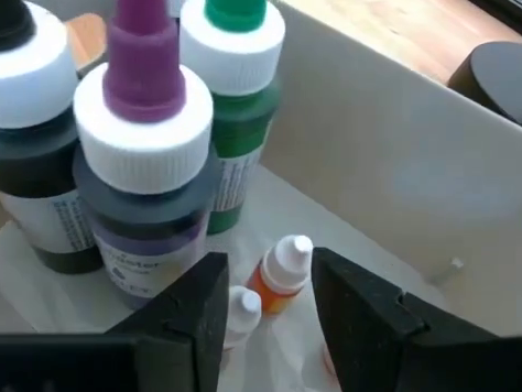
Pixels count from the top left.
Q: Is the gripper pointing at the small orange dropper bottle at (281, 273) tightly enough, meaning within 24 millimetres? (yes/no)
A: yes
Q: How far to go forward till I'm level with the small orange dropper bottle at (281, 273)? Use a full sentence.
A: Along the gripper's pointing direction, the small orange dropper bottle at (281, 273) lies ahead of the fingertips by 9 millimetres.
